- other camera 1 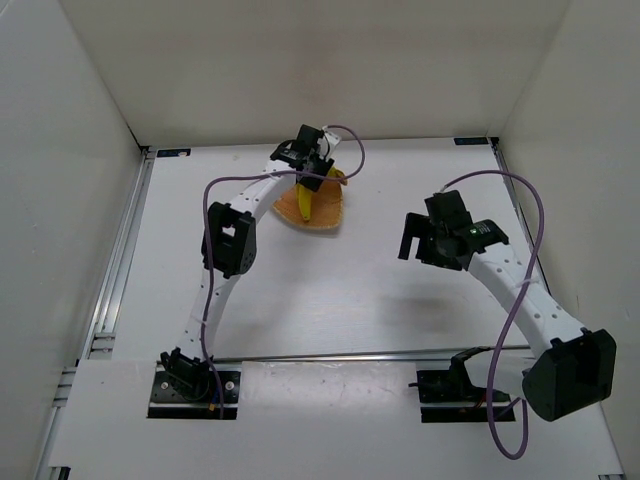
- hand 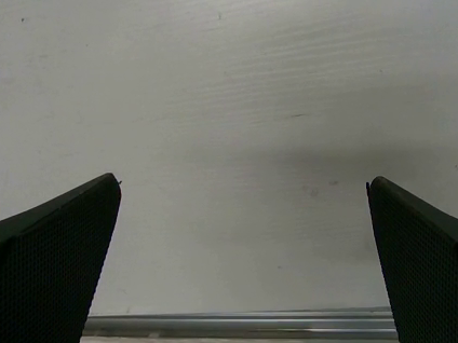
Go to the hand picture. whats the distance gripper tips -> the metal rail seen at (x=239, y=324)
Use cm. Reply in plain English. 23.5 cm.
